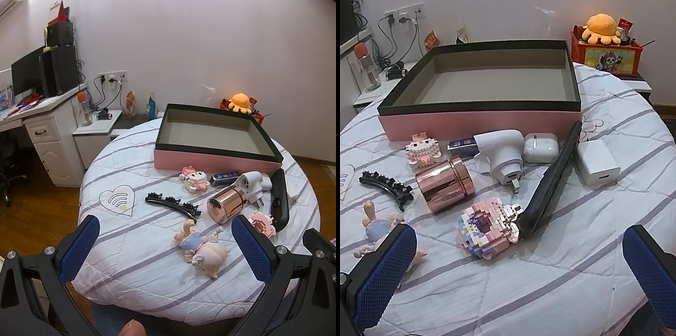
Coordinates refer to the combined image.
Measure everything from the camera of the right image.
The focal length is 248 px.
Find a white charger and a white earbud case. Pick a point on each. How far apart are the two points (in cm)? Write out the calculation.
White charger: at (597, 165), depth ≈ 25.9 cm
White earbud case: at (541, 147), depth ≈ 28.8 cm
Gap in the image plane ≈ 6.2 cm
Depth gap = 28.8 − 25.9 = 2.9 cm
Straight-line distance = √(gap in the image plane² + depth gap²) = √(6.2² + 2.9²) = 6.8 cm
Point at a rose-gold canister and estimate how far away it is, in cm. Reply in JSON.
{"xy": [445, 185], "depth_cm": 23.6}
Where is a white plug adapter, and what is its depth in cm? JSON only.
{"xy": [501, 152], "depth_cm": 26.1}
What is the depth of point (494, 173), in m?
0.267
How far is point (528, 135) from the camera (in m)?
0.306
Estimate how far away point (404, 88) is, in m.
0.381
